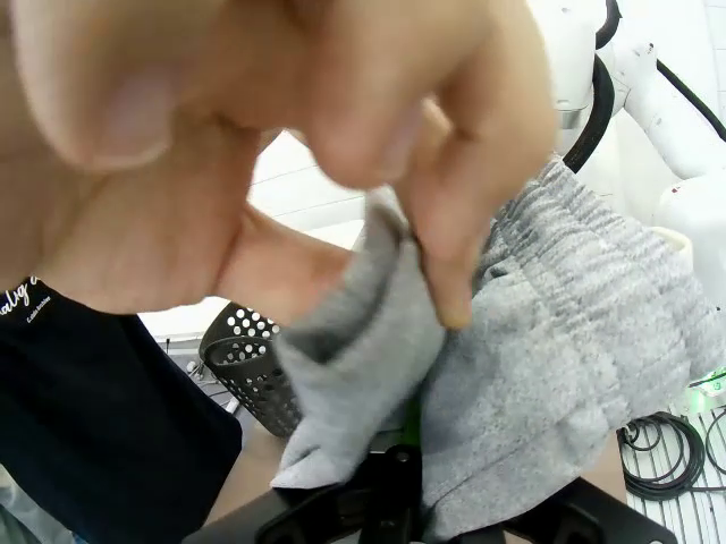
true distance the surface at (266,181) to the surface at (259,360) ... 163.9 cm
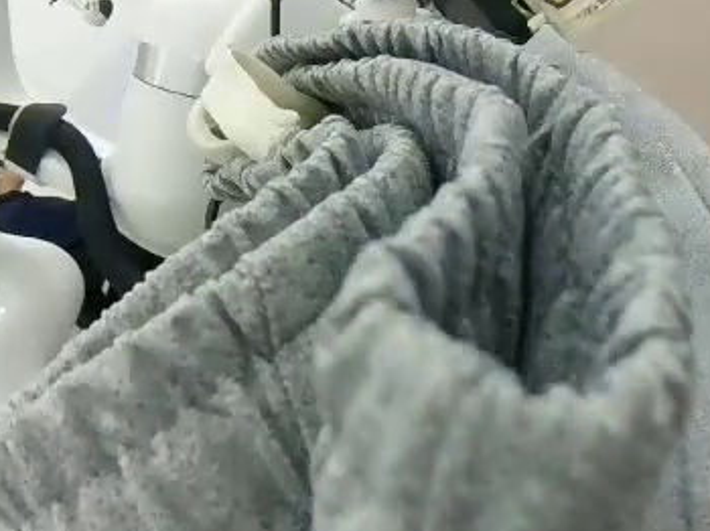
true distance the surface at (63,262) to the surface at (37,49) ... 216.9 cm
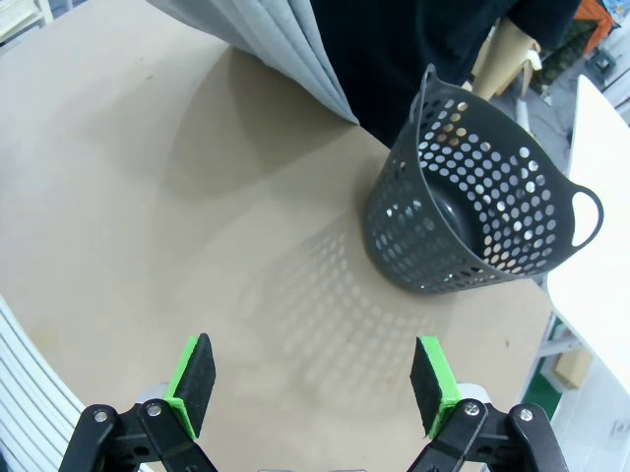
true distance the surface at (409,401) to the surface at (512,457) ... 39.7 cm
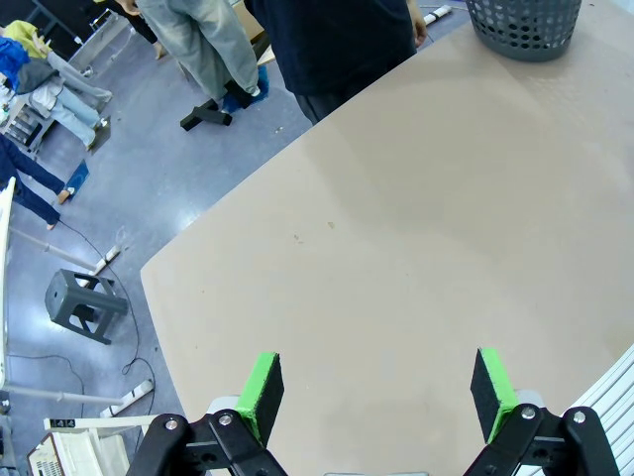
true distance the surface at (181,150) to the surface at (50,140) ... 295.8 cm
